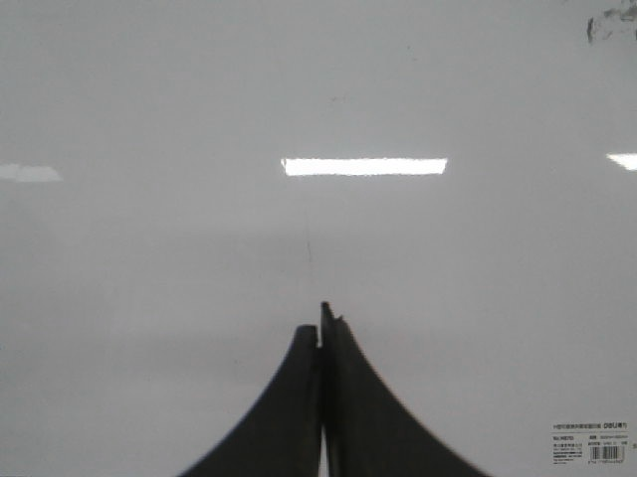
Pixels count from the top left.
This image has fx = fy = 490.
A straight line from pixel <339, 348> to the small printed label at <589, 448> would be 0.29 m long.
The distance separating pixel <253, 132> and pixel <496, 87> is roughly 0.15 m.
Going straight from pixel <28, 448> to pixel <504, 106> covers 0.37 m.
